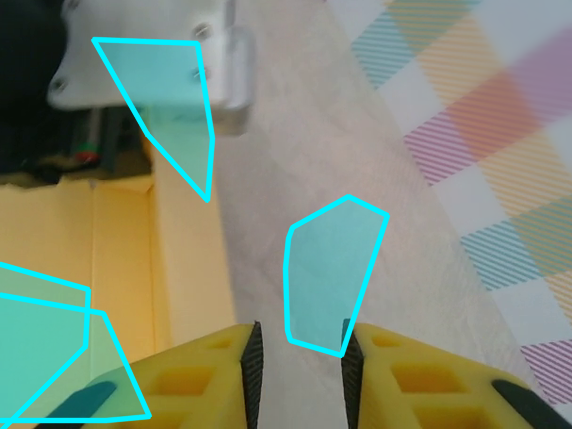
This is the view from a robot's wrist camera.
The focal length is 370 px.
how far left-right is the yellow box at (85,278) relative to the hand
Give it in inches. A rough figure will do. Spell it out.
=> five inches to the left
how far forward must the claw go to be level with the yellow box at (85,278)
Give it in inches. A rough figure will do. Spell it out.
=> five inches
